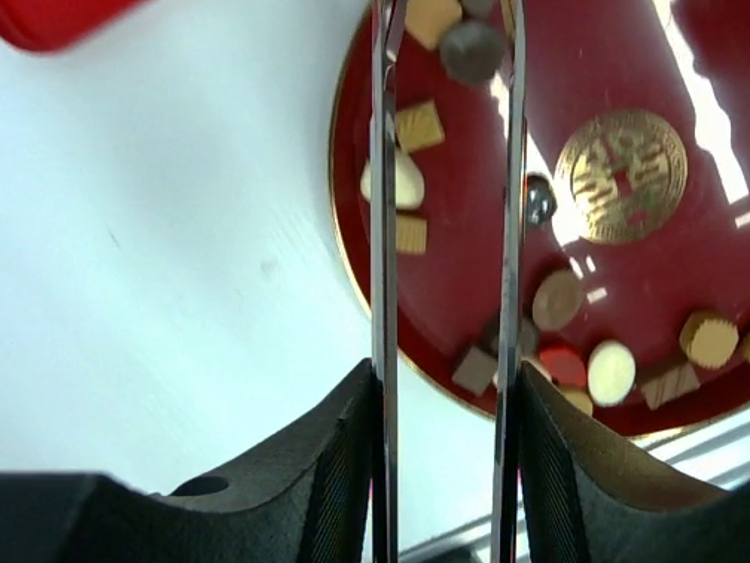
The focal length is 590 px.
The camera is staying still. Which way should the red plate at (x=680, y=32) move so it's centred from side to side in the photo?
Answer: left
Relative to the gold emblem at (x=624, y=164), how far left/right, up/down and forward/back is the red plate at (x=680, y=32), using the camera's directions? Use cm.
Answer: right by 2.2 cm; up by 6.0 cm; back by 2.3 cm
